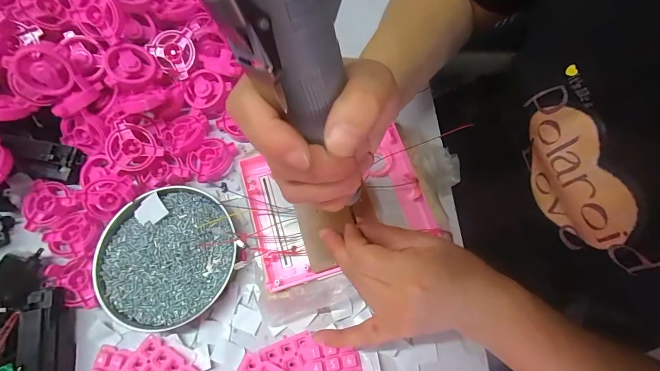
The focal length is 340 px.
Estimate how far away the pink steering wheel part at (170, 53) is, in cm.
38.3
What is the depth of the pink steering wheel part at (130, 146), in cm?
35.5
